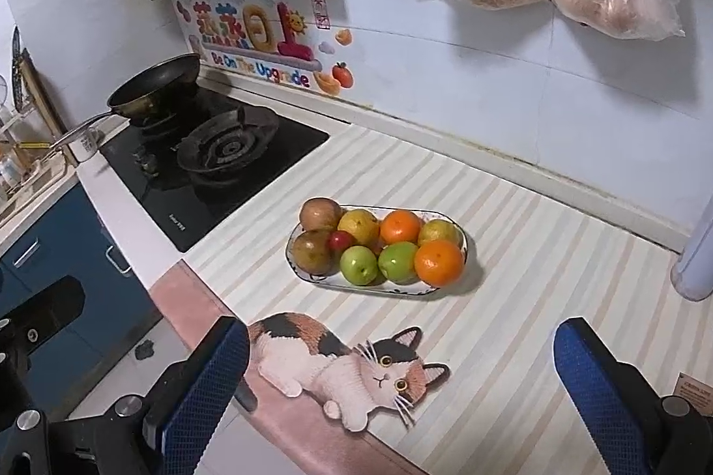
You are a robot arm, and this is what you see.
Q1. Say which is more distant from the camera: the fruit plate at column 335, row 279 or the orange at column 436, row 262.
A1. The fruit plate

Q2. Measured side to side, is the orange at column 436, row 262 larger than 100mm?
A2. No

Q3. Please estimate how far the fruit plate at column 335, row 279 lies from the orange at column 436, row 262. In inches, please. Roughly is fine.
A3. Around 6in

